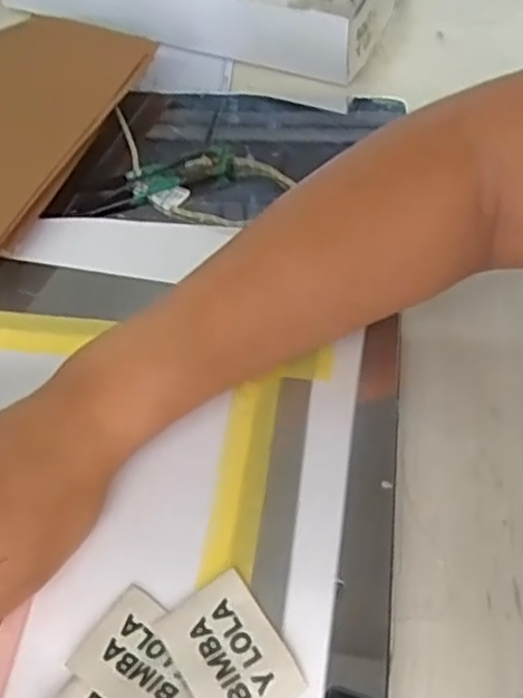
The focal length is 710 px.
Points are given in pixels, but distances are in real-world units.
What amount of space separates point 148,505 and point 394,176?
0.614ft

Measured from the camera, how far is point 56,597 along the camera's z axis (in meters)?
0.309

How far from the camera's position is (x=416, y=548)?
12.97 inches

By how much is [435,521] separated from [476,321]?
0.388ft

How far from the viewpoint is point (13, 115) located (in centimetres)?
55.7

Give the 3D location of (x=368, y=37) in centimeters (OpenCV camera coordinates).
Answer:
(7.6, -22.1, 49.7)

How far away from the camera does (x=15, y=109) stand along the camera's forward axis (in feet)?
1.823

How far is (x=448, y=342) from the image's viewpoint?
38.9 cm

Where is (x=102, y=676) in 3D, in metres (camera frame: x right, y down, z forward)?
(-0.063, 0.130, 0.282)

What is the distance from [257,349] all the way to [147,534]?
98mm

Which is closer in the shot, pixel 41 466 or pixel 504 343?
pixel 41 466

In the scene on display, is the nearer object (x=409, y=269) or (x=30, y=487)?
(x=30, y=487)

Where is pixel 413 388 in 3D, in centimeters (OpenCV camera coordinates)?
(8.2, 2.1, 37.7)

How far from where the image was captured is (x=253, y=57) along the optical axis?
521 mm

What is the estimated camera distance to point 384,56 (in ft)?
1.716

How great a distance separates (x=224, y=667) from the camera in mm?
281

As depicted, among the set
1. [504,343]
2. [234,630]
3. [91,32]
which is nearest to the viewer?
[234,630]

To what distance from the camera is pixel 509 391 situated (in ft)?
1.224

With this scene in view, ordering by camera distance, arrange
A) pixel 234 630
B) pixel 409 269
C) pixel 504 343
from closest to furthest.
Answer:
1. pixel 234 630
2. pixel 409 269
3. pixel 504 343

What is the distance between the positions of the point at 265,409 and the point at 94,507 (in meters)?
0.098

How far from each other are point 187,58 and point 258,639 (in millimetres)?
431

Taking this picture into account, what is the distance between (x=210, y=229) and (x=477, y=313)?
0.532 feet
